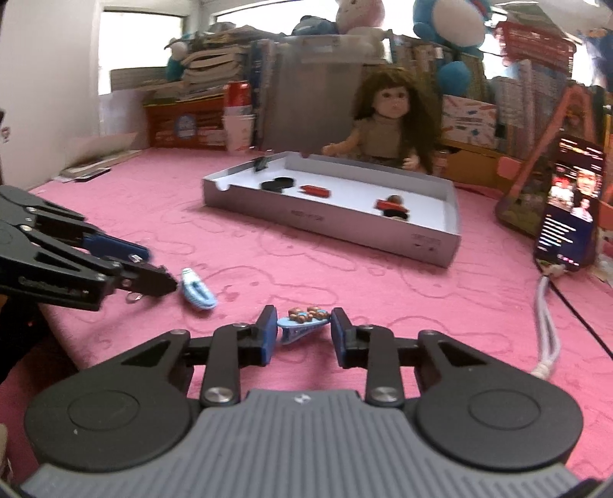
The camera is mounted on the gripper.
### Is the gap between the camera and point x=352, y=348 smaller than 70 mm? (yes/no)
no

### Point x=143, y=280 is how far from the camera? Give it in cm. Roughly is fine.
approx. 16 cm

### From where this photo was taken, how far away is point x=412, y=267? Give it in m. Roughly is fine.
approx. 0.25 m

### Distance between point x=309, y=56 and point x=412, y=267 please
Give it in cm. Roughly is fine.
approx. 58 cm

